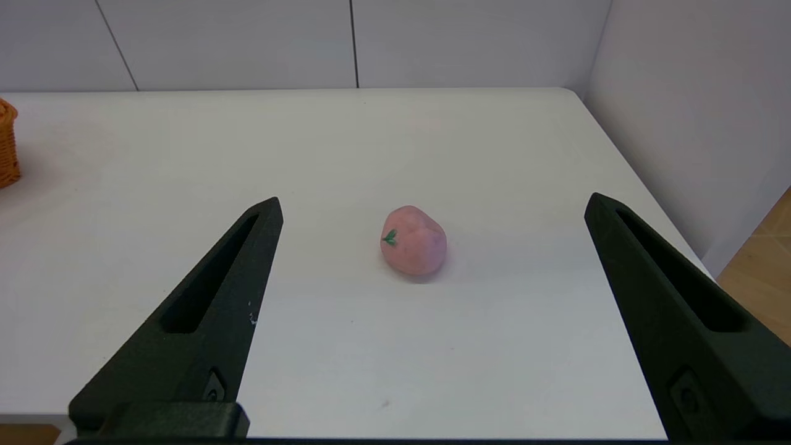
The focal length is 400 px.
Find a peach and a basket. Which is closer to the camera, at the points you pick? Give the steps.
Peach: pixel (413, 241), depth ≈ 30.9 cm
Basket: pixel (8, 146), depth ≈ 45.1 cm
Comparison: 30.9 < 45.1
Closer to the camera: peach
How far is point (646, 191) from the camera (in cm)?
42.6
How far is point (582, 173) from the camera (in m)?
0.46
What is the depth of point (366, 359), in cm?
28.1
